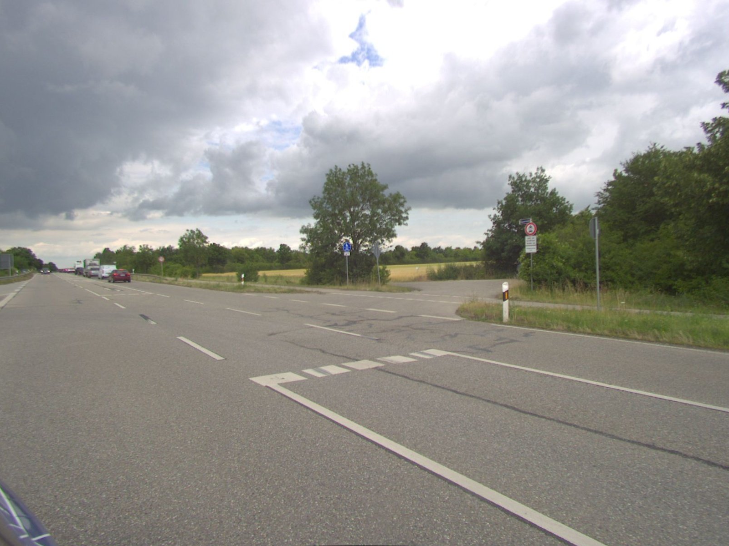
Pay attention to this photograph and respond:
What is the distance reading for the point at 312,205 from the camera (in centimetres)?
3340

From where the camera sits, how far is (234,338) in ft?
31.2

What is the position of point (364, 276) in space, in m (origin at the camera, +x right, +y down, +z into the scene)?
(0.01, 0.24, 32.15)

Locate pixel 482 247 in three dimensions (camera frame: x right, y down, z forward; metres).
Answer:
(10.92, -2.29, 42.21)

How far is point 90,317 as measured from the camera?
47.4ft

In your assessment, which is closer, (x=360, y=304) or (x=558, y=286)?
(x=360, y=304)

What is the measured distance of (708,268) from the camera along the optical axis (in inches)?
649

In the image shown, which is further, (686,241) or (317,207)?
(317,207)

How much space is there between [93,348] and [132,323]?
14.3 ft

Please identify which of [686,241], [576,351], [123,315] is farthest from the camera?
[686,241]

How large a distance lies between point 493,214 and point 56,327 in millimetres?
36232

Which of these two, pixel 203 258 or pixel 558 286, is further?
pixel 203 258

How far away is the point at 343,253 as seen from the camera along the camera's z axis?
116 feet

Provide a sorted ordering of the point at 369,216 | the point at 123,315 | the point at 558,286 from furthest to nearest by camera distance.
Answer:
the point at 369,216
the point at 558,286
the point at 123,315

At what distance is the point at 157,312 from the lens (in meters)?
16.0

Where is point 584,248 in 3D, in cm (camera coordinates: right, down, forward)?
(1071, -117, 2211)

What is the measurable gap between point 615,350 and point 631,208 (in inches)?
778

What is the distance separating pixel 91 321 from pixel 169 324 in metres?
2.97

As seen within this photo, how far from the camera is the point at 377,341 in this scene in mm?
8992

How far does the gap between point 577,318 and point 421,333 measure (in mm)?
3879

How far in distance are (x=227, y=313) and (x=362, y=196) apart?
20901mm

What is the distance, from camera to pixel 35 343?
936 cm

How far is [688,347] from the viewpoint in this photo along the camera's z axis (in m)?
7.75
